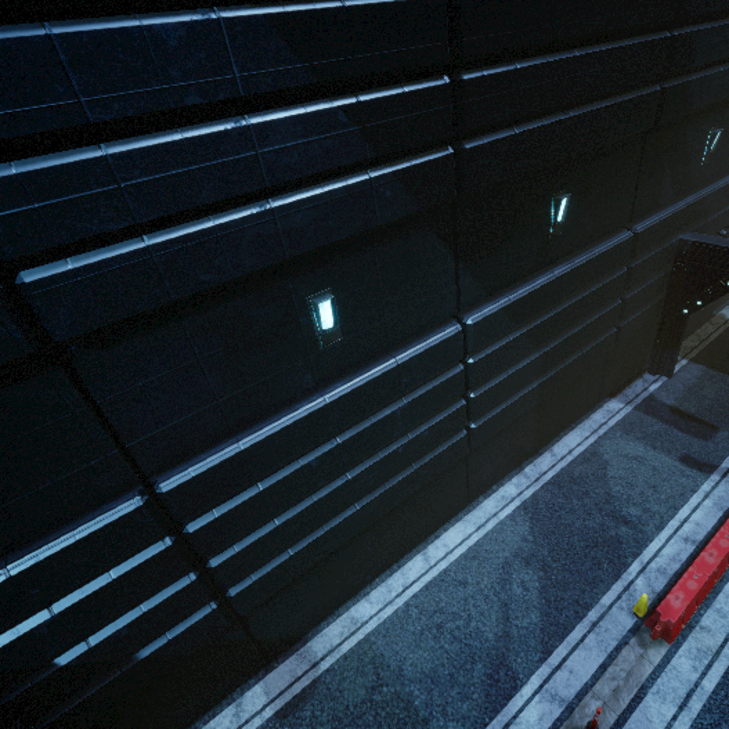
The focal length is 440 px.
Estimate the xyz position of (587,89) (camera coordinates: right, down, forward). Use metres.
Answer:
(4.07, -5.02, 7.78)

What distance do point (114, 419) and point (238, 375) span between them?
1606mm

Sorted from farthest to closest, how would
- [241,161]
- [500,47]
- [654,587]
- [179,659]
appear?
[654,587], [179,659], [500,47], [241,161]

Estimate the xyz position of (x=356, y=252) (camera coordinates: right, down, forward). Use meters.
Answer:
(-0.10, -1.71, 6.76)

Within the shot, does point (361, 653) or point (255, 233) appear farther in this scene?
point (361, 653)

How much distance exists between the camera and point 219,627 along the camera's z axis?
26.5 ft

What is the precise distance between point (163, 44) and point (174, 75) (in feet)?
0.81

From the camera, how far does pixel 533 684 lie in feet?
27.8

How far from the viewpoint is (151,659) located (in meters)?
7.50

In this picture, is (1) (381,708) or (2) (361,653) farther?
(2) (361,653)

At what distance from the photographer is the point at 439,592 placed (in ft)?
33.7

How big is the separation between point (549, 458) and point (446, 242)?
8207mm

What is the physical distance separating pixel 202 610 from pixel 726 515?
39.6 ft

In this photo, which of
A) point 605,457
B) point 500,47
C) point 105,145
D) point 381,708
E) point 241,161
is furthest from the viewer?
point 605,457

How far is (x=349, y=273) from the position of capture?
684 cm

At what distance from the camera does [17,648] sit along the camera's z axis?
20.1 feet

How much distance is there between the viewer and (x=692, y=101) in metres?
9.85

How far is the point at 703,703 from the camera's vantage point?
7694 mm

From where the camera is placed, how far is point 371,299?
7.28m

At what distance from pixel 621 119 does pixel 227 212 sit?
8264mm

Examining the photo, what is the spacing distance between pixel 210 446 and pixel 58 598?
2712mm

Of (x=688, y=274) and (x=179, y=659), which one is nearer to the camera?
(x=179, y=659)

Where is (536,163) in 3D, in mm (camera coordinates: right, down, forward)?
(3132, -3642, 7823)
